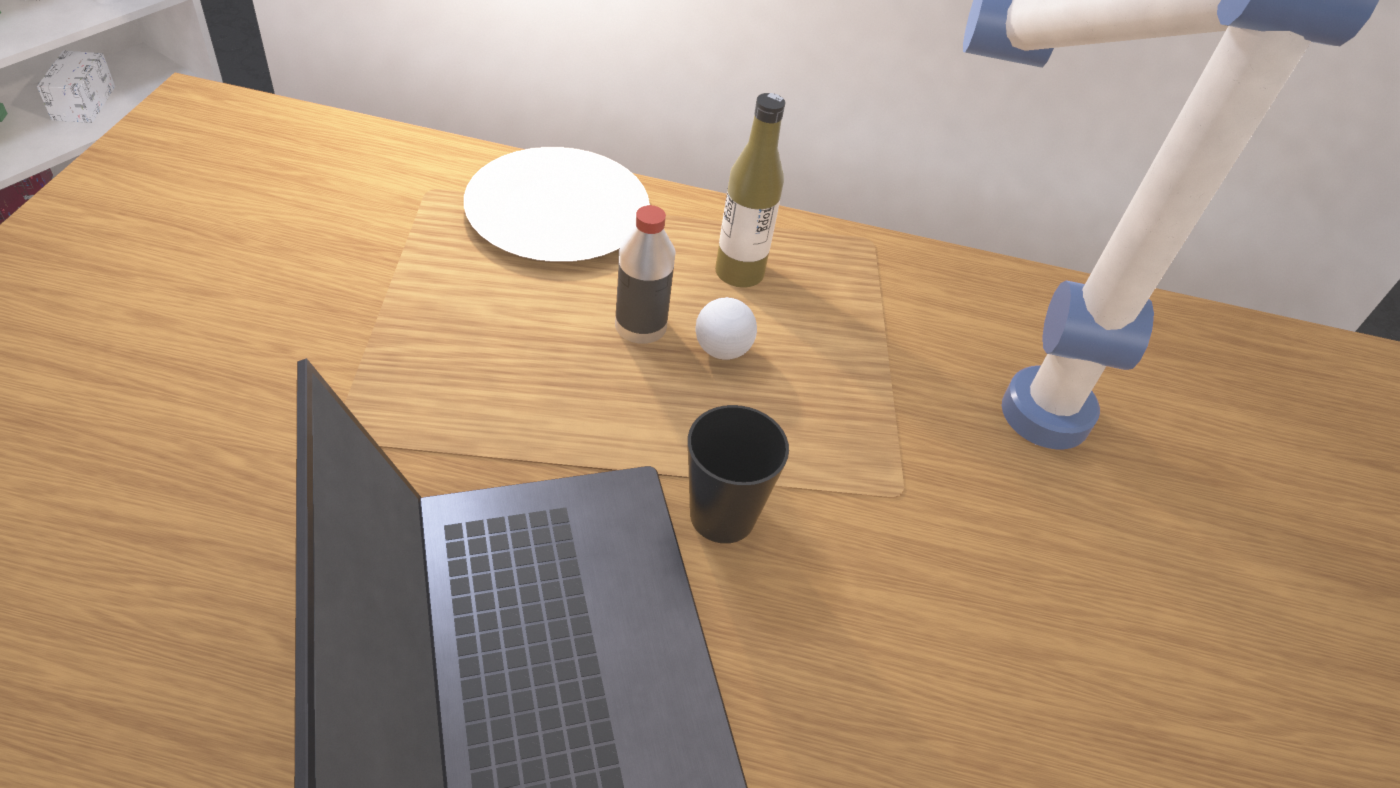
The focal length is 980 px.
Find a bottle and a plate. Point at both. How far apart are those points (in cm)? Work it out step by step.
Bottle: at (645, 278), depth: about 101.3 cm
Plate: at (554, 203), depth: about 122.4 cm
Difference in the image plane: about 17.2 cm
Depth difference = 122.4 - 101.3 = 21.1 cm
Straight-line distance = sqrt(difference in the image plane^2 + depth difference^2) = sqrt(17.2^2 + 21.1^2) = 27.2 cm
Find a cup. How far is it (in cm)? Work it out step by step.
Pixel: (736, 458)
Edges: (736, 405), (741, 539)
Span in the image = sqrt((741 - 736)^2 + (539 - 405)^2) = 134 px
Actual span: about 12.6 cm
Depth = focal length * actual span / span in the image = 980 * 12.6 / 134 = 92.1 cm
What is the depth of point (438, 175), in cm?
124.6
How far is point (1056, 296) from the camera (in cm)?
99.1
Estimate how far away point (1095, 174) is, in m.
1.405
